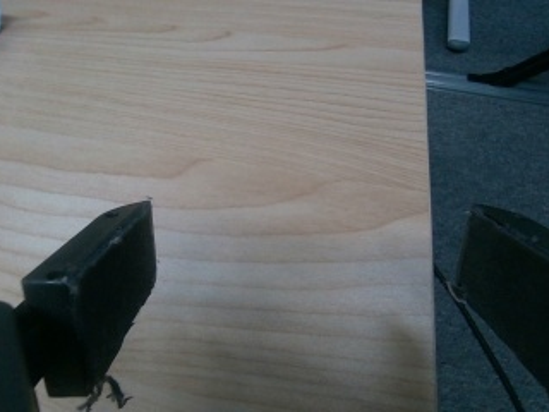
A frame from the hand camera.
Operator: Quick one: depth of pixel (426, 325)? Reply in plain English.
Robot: It's roughly 11.8 cm from the lens.
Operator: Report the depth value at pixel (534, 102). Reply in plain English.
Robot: Pixel (534, 102) sits about 110.9 cm away.
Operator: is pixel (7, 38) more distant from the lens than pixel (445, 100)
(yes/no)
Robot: No
